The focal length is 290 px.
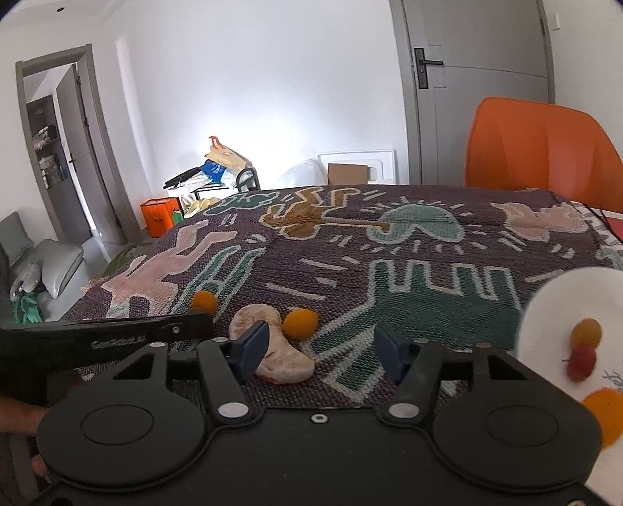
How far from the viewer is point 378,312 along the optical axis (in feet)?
0.742

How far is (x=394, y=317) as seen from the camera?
8.57 inches

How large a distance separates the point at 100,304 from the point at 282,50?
67.03 inches

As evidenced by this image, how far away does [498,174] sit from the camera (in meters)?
0.550

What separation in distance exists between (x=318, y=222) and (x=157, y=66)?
2.318 metres

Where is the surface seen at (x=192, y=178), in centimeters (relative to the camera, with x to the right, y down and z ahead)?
(-90.1, -55.6, 186.5)

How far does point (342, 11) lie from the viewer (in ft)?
3.841

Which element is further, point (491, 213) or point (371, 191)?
point (371, 191)

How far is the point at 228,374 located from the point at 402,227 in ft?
0.980

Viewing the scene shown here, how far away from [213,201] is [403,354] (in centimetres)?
196.7

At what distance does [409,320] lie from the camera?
211 mm

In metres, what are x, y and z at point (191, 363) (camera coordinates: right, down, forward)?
(-0.040, 0.033, 0.081)

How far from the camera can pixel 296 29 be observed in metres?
1.304

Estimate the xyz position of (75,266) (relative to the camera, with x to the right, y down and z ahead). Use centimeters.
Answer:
(-128.2, 5.1, 112.8)

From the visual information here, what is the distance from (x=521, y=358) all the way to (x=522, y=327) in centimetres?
2.3

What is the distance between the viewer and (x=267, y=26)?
1327mm

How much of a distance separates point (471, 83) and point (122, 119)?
8.875 ft

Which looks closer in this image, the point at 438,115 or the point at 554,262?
the point at 554,262

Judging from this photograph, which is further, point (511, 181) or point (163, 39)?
point (163, 39)

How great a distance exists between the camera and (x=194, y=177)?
6.077ft

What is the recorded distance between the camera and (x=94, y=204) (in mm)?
2353

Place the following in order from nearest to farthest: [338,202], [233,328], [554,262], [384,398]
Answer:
[384,398] → [233,328] → [554,262] → [338,202]

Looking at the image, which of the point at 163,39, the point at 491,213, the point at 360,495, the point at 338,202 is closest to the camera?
the point at 360,495
